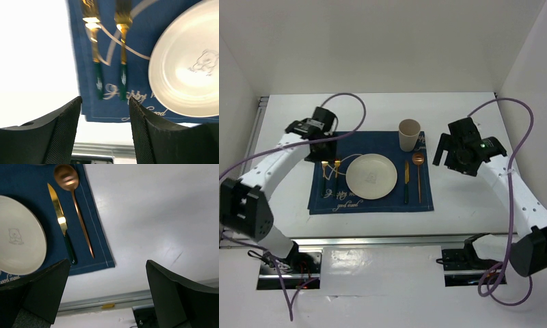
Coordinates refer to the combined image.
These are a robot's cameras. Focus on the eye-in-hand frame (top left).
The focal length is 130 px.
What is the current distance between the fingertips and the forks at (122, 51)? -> Approximately 4.9in.
